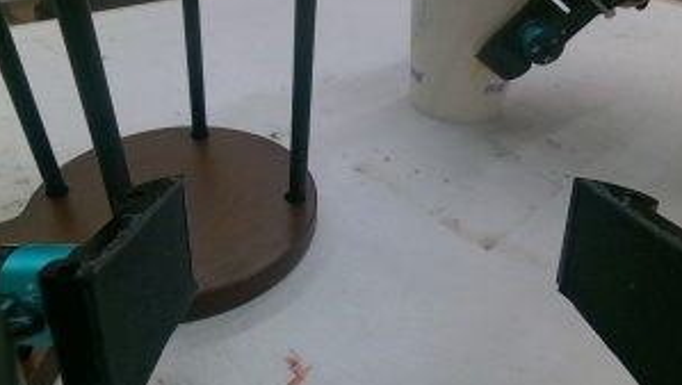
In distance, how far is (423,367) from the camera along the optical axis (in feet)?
0.472

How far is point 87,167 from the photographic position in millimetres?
198

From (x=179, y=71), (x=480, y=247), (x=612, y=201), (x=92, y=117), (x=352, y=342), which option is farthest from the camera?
(x=179, y=71)

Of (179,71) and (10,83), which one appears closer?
(10,83)

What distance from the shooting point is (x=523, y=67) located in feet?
0.762

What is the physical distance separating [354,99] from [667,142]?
0.173 meters

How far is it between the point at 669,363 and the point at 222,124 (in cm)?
22.3

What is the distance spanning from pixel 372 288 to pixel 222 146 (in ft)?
0.314

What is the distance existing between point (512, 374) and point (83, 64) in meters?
0.138

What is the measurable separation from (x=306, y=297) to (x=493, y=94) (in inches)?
6.53

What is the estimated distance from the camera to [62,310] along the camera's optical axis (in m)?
0.064

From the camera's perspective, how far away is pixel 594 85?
33.2 centimetres

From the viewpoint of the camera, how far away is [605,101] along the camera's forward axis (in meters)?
0.312

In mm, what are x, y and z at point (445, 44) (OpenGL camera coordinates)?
(53, 75, -252)

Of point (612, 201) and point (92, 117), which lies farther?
point (92, 117)

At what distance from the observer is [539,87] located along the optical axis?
32.4 cm

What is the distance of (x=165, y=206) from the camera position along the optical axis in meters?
0.089

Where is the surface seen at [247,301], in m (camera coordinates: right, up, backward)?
(-0.030, -0.036, -0.160)

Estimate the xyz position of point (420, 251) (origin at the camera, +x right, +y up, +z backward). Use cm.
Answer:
(3.0, -2.2, -18.5)

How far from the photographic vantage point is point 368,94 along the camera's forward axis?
0.297m

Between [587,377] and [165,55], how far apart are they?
0.995 feet

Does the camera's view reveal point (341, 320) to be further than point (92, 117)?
Yes

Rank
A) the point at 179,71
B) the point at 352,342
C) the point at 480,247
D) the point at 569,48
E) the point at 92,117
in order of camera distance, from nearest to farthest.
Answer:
the point at 92,117
the point at 352,342
the point at 480,247
the point at 179,71
the point at 569,48
